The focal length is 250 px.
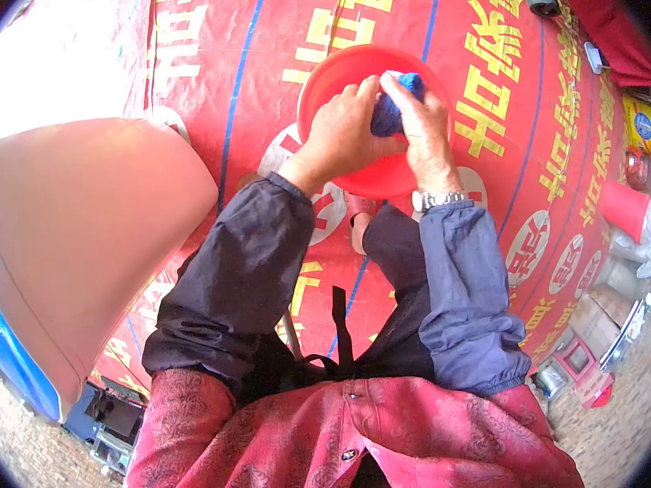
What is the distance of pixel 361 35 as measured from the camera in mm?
532

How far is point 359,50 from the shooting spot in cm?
35.1

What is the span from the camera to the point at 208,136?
2.104 ft

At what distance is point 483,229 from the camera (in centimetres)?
22.9

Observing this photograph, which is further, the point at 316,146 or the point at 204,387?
the point at 316,146

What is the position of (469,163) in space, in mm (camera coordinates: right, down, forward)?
(490, -273, 725)

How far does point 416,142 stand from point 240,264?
0.703ft

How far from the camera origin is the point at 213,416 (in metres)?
0.155

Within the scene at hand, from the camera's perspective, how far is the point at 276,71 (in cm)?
57.5

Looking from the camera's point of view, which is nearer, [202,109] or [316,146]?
[316,146]

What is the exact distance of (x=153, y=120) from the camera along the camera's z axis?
0.583 m

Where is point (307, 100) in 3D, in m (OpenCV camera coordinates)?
(-0.030, -0.253, 0.389)

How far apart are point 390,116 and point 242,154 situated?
53.9 centimetres

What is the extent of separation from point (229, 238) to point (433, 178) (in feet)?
0.686

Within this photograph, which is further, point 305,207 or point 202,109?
point 202,109

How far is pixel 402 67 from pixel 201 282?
460mm

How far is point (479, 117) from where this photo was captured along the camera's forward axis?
2.124 feet

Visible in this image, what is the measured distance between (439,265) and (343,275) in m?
0.620

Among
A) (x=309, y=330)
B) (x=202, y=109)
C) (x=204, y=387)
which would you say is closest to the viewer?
(x=204, y=387)

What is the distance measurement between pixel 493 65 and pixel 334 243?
88.2cm

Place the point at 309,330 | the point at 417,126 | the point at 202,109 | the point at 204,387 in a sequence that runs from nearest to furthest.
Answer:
the point at 204,387
the point at 417,126
the point at 202,109
the point at 309,330

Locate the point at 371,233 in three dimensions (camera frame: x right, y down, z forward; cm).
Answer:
(11.7, -2.6, 63.1)

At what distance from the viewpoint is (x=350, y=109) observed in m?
0.229
